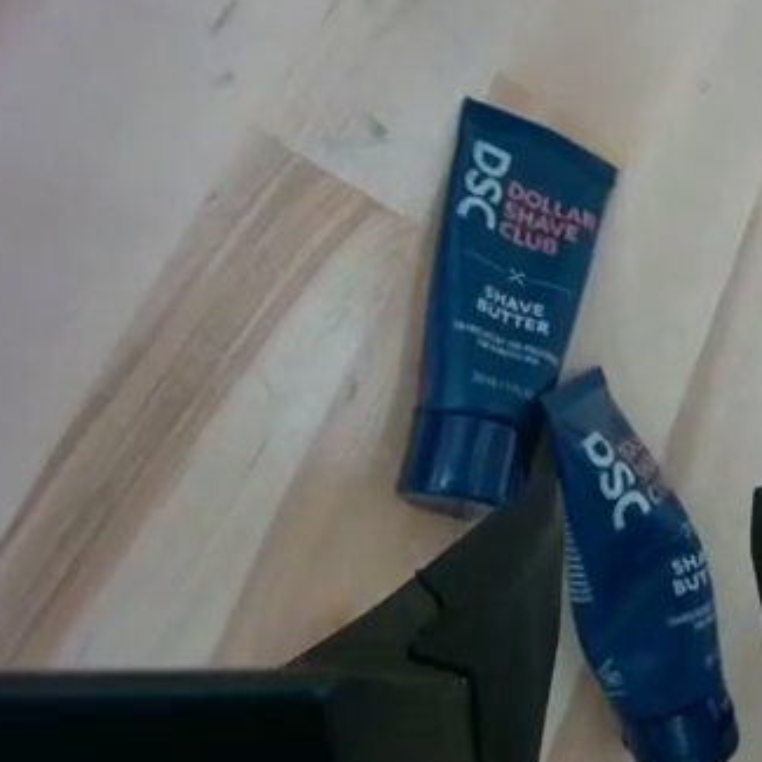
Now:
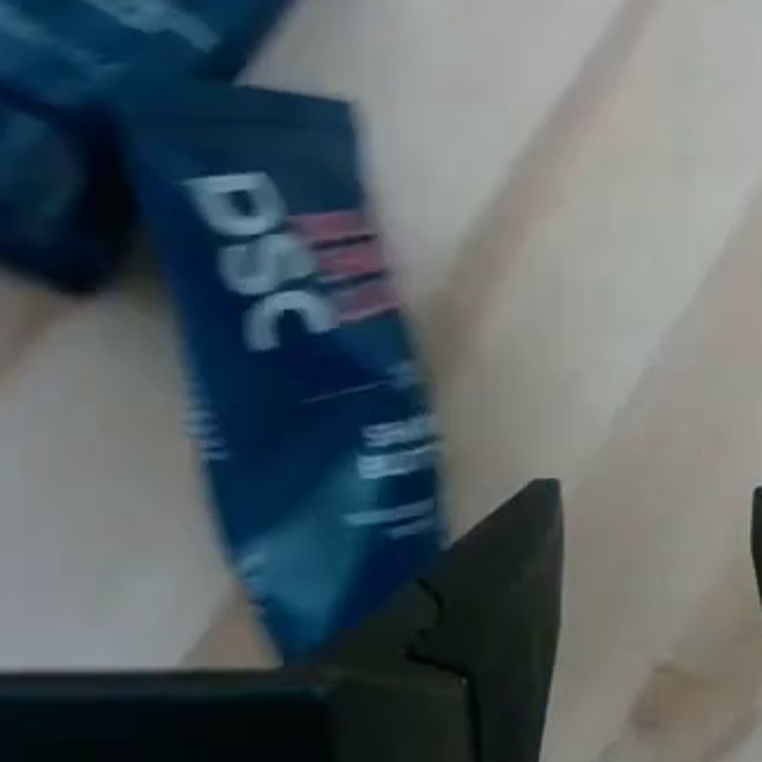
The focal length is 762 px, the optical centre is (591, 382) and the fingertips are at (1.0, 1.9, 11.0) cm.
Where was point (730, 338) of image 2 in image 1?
out of view
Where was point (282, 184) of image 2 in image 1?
[608, 431]
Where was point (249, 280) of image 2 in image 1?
[613, 490]
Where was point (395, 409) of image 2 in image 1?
[685, 550]
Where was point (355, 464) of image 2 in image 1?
[670, 587]
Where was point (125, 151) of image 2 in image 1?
[552, 435]
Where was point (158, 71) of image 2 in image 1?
[543, 384]
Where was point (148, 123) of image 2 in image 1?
[554, 416]
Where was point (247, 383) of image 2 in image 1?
[606, 550]
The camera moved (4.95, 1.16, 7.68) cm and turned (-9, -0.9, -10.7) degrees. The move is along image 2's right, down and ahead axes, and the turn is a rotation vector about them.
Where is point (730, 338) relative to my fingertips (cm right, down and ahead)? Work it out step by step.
Match in image 1: out of view, so can't triangulate
Estimated depth ≈ 17.0 cm
Right of the camera = (x - centre x) × depth / focal length = (730 - 591) × 17.0 / 762 = 3.1 cm
Down from the camera = (y - centre y) × depth / focal length = (338 - 382) × 17.0 / 762 = -1.0 cm
From the fingertips = (right, down, depth) - fingertips = (3.1, -1.0, 17.0) - (1.0, 1.9, 11.0) = (2.1, -2.9, 6.0) cm
Between the fingers? no
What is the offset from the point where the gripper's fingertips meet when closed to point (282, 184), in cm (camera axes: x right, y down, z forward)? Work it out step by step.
Match in image 1: (608, 431)
Lens distortion: small
Corrected for the turn = (608, 431) rotated by (9, 0.9, 10.7) degrees = (622, 315)
Disparity in x = 622 - 282 = 340 px
Pixels from centre = 622 - 591 = 31 px
Depth = (focal length × move right - pixels from centre × move ahead) / disparity = (762 × 4.95 - 31 × 7.68) / 340 = (3771.9 - 238.08) / 340 = 3533.82 / 340 = 10.4 cm
Right of the camera = (x - centre x) × depth / focal length = (282 - 591) × 10.4 / 762 = -4.2 cm
Down from the camera = (y - centre y) × depth / focal length = (184 - 382) × 10.4 / 762 = -2.7 cm
From the fingertips = (right, down, depth) - fingertips = (-4.2, -2.7, 10.4) - (1.0, 1.9, 11.0) = (-5.2, -4.6, -0.6) cm
Between the fingers? no
